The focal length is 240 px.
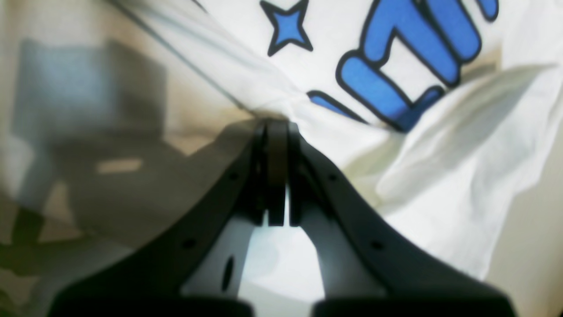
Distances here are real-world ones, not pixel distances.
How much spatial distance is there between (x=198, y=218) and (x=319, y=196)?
3.7 centimetres

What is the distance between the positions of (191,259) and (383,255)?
0.142ft

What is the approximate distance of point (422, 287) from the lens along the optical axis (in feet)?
0.15

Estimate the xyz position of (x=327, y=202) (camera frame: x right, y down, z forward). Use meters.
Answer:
(0.014, 0.013, 0.074)

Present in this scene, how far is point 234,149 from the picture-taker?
0.11m

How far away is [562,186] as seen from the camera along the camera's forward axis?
0.678 ft

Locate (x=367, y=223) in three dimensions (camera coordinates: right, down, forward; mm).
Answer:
(23, 17, 65)

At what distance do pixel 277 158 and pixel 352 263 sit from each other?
0.04 meters

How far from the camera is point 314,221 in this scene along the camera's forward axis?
0.281 feet

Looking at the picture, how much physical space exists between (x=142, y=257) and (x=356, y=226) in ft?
0.17

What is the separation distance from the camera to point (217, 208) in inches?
2.75

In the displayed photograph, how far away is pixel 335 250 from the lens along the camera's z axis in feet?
0.23

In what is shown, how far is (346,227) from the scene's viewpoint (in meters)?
0.06

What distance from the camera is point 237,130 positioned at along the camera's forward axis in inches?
4.43

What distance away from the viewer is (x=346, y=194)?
0.248 ft

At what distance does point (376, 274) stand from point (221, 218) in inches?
1.59

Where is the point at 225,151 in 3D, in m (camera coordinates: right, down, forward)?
(-0.026, -0.003, 0.113)
